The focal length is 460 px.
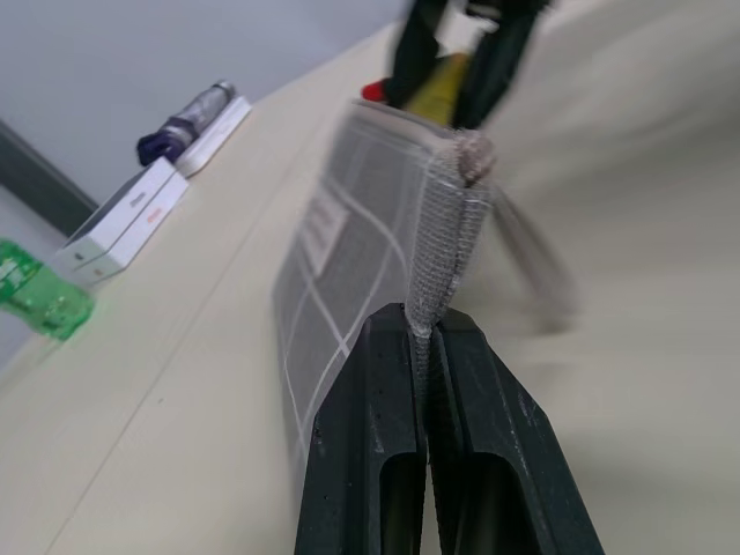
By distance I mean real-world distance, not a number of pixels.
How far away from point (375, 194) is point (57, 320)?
44.1 cm

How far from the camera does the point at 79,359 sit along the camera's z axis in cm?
40.6

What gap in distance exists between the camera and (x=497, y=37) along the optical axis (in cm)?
18.4

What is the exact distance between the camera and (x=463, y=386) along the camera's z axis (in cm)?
6.8

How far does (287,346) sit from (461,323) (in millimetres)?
148

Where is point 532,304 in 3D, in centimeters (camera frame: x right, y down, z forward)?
(5.8, 0.9, 16.1)

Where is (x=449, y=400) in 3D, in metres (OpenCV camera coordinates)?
(0.012, 0.018, 0.067)

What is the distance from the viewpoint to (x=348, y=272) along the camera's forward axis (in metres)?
0.157

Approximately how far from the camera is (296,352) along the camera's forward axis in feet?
0.642

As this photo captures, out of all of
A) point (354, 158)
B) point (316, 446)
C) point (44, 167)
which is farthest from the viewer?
point (44, 167)

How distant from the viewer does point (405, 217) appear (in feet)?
0.387

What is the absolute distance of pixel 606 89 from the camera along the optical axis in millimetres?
228

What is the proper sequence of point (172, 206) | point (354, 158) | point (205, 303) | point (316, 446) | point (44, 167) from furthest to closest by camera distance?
point (44, 167)
point (172, 206)
point (205, 303)
point (354, 158)
point (316, 446)

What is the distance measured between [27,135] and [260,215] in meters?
0.670

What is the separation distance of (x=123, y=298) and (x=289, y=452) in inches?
13.73

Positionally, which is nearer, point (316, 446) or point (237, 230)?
point (316, 446)

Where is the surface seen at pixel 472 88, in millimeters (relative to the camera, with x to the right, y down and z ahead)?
(43, -80, 189)

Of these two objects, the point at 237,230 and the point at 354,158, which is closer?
the point at 354,158

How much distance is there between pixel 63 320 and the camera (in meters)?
0.453

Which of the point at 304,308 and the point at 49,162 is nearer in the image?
the point at 304,308

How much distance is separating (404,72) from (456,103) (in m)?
0.043

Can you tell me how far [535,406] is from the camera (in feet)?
0.220

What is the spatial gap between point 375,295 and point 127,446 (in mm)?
214
